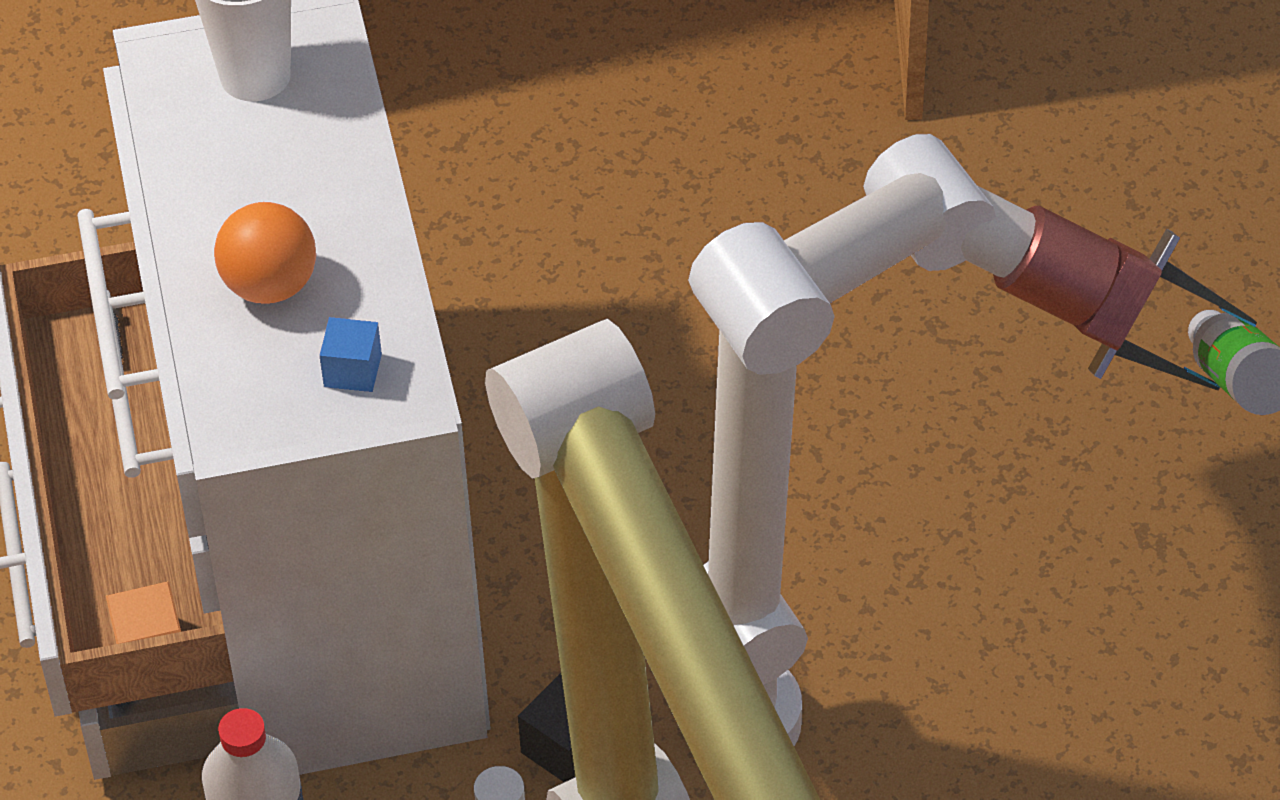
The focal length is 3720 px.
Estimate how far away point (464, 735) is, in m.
2.648
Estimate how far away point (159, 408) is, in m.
2.722
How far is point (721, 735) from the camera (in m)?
2.054
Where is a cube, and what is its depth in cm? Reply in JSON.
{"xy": [350, 354], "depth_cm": 238.0}
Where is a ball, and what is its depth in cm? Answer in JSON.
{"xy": [265, 252], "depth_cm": 240.1}
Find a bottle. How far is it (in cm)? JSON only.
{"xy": [1238, 360], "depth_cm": 255.8}
